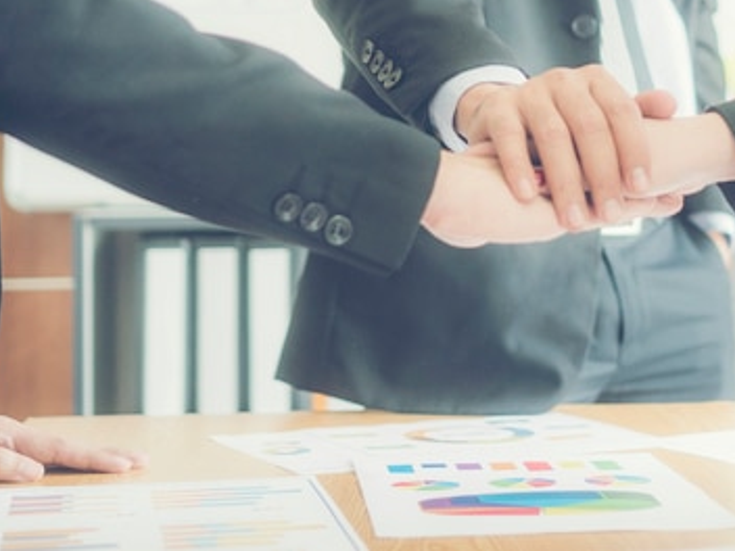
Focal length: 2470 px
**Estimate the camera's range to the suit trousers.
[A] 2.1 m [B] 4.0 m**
[A] 2.1 m

